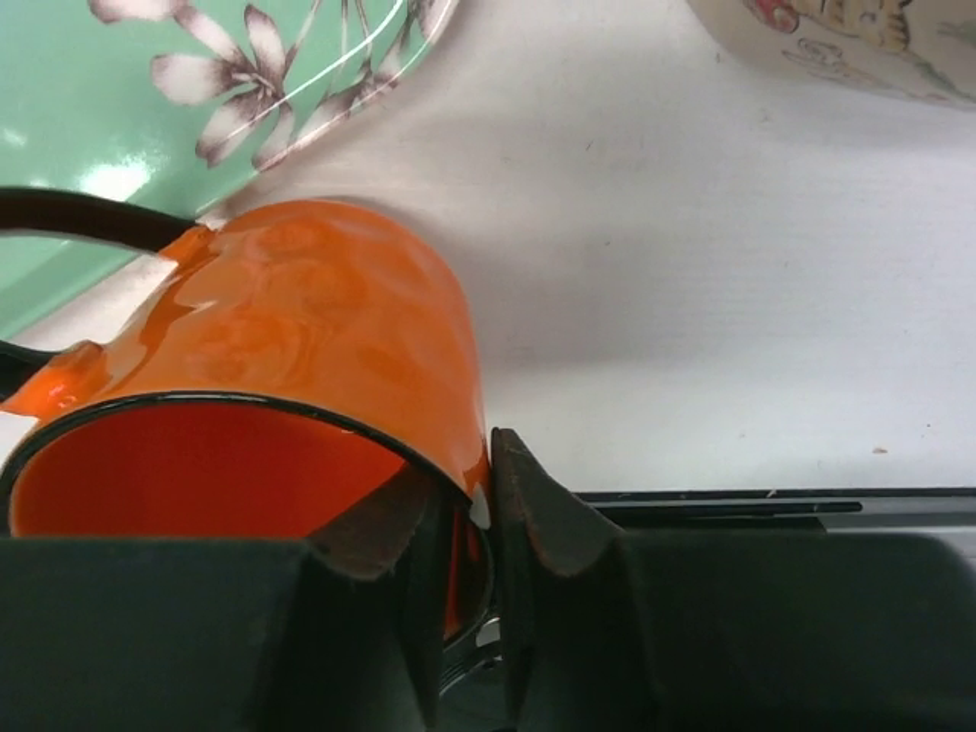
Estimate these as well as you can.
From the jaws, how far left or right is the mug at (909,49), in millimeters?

right by 64 millimeters

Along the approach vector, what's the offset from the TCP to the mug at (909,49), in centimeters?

about 0.8 centimeters

